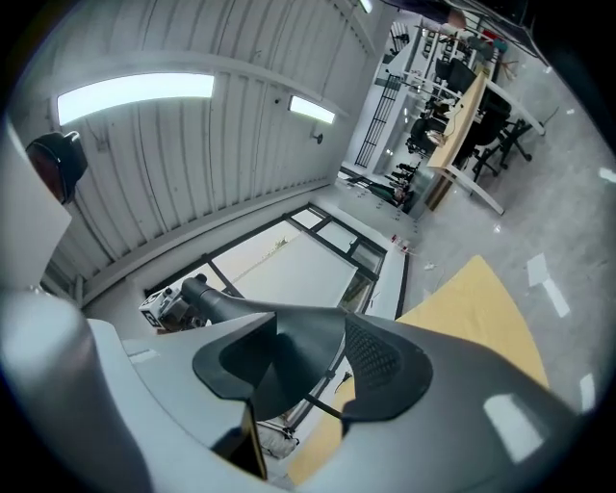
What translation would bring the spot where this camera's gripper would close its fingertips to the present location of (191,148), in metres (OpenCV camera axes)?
(-1.272, -1.068, 1.031)

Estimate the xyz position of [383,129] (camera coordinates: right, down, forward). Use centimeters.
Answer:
(377.2, -577.5, 580.1)

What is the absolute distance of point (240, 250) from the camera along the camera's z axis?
6.984 feet

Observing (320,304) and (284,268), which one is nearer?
(320,304)

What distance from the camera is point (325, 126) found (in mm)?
2658

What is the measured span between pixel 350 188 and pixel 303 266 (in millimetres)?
2111

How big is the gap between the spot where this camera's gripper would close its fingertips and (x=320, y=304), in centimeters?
191.2

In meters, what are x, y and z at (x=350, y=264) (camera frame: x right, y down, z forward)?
(0.731, 0.384, 2.495)

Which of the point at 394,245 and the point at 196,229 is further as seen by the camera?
the point at 394,245

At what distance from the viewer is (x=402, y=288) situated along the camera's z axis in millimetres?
1973

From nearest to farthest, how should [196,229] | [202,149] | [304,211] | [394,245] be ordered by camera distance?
[202,149]
[196,229]
[394,245]
[304,211]

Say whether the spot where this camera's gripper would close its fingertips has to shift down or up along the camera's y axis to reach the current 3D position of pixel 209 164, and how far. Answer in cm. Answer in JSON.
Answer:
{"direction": "up", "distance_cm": 100.7}

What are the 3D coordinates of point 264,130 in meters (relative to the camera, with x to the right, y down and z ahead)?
(-0.650, -1.611, 1.725)

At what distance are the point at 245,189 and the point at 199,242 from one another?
108.0cm

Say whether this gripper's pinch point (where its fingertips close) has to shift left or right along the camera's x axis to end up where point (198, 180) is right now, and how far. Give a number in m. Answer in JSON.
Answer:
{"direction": "left", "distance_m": 1.345}

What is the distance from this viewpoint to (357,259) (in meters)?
2.743

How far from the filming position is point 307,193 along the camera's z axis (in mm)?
3346

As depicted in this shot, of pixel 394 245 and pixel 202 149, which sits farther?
pixel 394 245

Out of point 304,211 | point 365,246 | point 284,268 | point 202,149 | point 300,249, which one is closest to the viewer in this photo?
point 202,149

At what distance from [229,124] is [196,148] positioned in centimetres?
48.2

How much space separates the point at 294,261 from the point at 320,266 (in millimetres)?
446

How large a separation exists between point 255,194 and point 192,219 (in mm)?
1121

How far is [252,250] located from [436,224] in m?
3.185

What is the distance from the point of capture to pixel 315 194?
3469 millimetres

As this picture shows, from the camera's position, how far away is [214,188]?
1.682 m

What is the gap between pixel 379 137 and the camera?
614.2cm

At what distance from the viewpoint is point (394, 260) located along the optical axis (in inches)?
95.63
